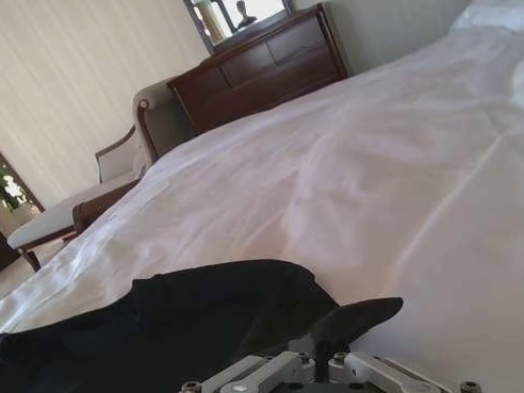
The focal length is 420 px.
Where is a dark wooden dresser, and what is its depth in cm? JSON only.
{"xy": [290, 61], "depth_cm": 265.4}
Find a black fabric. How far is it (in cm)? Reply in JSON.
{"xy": [104, 370], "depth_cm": 39.0}
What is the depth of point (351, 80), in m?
1.201
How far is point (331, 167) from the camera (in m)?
0.561
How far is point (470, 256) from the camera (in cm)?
30.8
